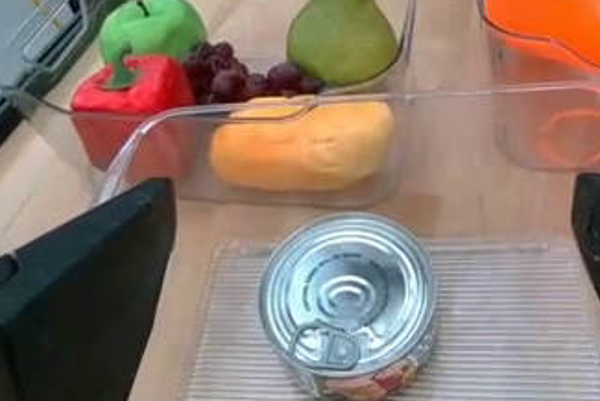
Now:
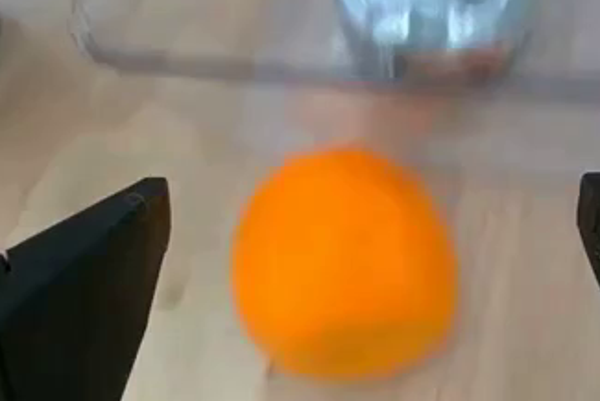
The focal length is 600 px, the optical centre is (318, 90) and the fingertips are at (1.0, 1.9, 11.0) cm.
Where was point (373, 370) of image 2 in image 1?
out of view
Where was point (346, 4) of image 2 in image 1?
[272, 325]
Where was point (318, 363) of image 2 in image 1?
out of view
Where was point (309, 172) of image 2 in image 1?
out of view
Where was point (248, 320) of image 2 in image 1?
out of view
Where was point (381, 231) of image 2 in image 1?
out of view
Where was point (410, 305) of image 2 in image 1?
out of view
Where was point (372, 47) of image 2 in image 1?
[294, 364]
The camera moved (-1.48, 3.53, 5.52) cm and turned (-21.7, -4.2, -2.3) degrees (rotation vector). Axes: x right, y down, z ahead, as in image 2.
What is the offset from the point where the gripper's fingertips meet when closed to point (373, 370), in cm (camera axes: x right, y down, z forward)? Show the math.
Same point in image 1: out of view, so can't triangulate
Depth ≈ 17.9 cm
Right of the camera = (x - centre x) * depth / focal length = (373 - 318) * 17.9 / 600 = 1.6 cm
Down from the camera = (y - centre y) * depth / focal length = (370 - 90) * 17.9 / 600 = 8.4 cm
From the fingertips = (right, down, depth) - fingertips = (1.6, 8.4, 17.9) - (1.0, 1.9, 11.0) = (0.6, 6.5, 6.9) cm
Between the fingers? no
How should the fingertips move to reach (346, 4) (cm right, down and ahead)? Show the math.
Same point in image 1: (272, 325)
Lens distortion: small
Without the rotation = (272, 325) rotated by (21.7, 4.2, 2.3) degrees = (314, 85)
Parallax in y = 85 - 4 = 81 px
Pixels from centre = 85 - 90 = -5 px
Depth = (focal length * move down - pixels from centre * move ahead) / parallax = (600 * 3.53 - (-5) * 5.52) / 81 = (2118 - (-27.6)) / 81 = 2145.6 / 81 = 26.5 cm
Right of the camera = (x - centre x) * depth / focal length = (346 - 318) * 26.5 / 600 = 1.2 cm
Down from the camera = (y - centre y) * depth / focal length = (4 - 90) * 26.5 / 600 = -3.8 cm
From the fingertips = (right, down, depth) - fingertips = (1.2, -3.8, 26.5) - (1.0, 1.9, 11.0) = (0.2, -5.7, 15.5) cm
Between the fingers? no
